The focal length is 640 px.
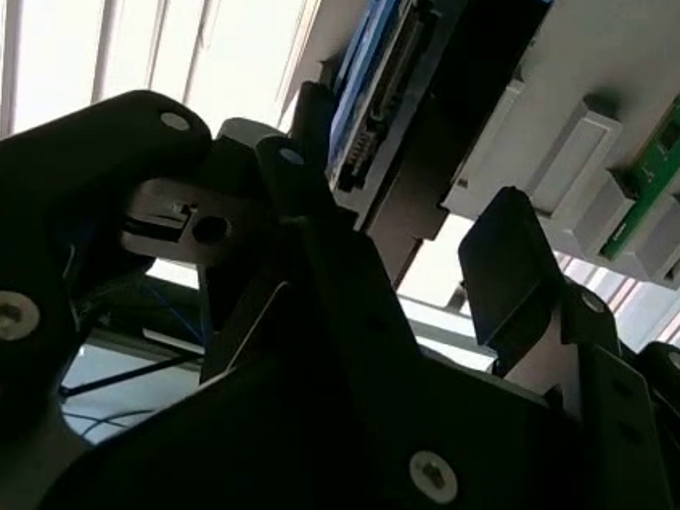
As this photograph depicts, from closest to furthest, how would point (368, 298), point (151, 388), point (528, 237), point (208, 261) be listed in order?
point (368, 298)
point (208, 261)
point (528, 237)
point (151, 388)

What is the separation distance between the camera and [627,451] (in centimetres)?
8.2

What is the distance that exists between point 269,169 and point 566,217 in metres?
0.221

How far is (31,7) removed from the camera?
26.7cm

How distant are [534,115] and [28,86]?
0.227 meters

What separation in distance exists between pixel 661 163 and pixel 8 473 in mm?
266

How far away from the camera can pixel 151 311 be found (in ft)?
4.404

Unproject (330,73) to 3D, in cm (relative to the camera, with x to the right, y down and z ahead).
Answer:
(-0.4, -7.6, 26.2)

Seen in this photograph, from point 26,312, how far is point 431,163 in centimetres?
7.9

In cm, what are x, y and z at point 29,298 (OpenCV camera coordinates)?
(-3.2, 0.4, 6.8)

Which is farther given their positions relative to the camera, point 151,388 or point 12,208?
point 151,388

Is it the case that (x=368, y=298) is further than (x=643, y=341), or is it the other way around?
(x=643, y=341)

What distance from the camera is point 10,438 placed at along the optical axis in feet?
0.218

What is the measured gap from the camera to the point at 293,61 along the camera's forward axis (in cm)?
27.3

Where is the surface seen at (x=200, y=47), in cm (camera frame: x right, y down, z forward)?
(-6.0, -9.0, 27.2)

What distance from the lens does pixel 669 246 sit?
0.284 m

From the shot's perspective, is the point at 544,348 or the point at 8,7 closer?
the point at 544,348

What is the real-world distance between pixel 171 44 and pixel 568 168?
18.2 cm

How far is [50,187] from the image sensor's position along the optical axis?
0.083 meters

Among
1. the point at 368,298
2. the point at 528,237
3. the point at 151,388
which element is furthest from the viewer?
the point at 151,388

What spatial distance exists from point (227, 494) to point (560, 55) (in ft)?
0.782

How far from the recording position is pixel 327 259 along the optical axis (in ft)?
0.293

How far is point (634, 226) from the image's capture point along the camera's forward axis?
26.8cm
